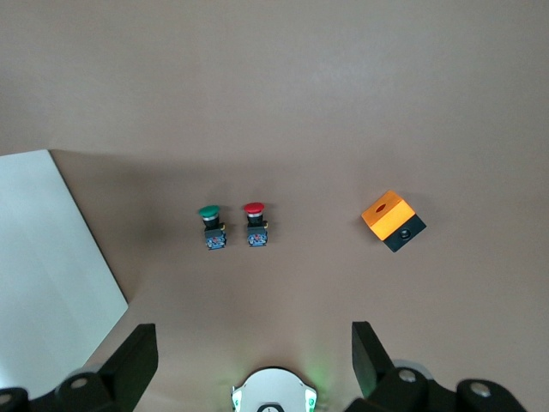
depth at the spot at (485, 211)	62.2 cm.
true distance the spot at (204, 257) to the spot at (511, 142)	60.9 cm.
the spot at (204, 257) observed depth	66.8 cm.
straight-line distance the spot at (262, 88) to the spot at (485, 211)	47.2 cm.
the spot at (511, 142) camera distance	58.4 cm.
